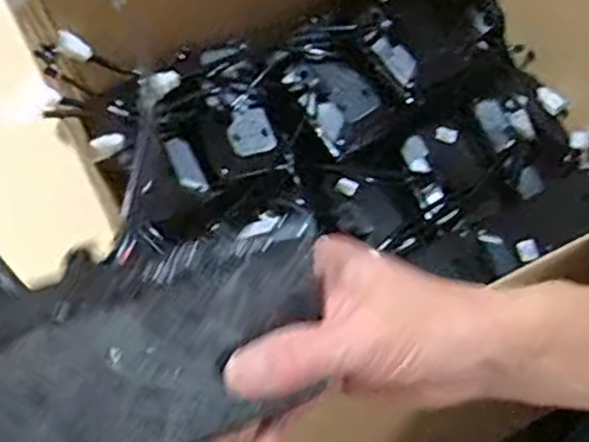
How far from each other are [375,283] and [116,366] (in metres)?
0.123

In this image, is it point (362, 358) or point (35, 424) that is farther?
point (362, 358)

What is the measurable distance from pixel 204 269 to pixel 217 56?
53.1 centimetres

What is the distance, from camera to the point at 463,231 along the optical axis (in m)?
0.790

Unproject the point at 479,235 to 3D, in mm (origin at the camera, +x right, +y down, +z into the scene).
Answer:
(202, 16, 786)

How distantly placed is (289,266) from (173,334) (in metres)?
0.060

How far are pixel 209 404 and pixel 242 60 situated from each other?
54.9 cm

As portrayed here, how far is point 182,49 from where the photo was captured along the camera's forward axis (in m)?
0.790

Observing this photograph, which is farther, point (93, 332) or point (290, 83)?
point (290, 83)

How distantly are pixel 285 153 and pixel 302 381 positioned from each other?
506 millimetres

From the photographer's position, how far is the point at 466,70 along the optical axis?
0.845 meters

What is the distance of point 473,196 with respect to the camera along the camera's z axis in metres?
0.809

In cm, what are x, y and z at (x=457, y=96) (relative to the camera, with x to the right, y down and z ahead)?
(19.1, -14.5, 84.3)

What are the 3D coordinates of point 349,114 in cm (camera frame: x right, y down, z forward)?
(6.1, -11.8, 79.7)

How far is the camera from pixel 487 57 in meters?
0.866

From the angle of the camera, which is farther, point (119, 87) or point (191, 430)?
point (119, 87)

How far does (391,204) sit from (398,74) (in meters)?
0.148

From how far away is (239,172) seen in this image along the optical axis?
781mm

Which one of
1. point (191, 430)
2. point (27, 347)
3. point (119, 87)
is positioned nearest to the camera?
point (27, 347)

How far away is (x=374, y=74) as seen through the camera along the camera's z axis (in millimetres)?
816

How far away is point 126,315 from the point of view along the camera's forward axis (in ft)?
0.946

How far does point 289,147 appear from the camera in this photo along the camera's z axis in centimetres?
80.0

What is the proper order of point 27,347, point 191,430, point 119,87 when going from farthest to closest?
point 119,87, point 191,430, point 27,347
